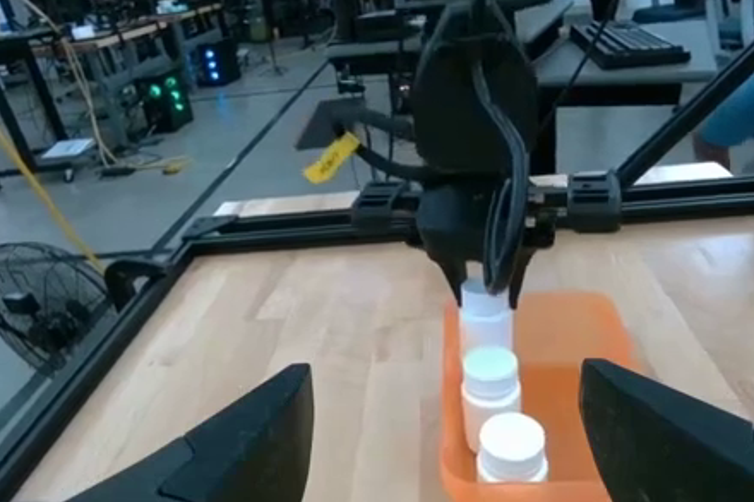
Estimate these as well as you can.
[INFO] the bottle at 511,461 along-axis offset from the jaw tips: 15.9 cm
[INFO] horizontal and vertical TCP correction for the bottle at 511,461: right 5.6 cm; down 14.4 cm
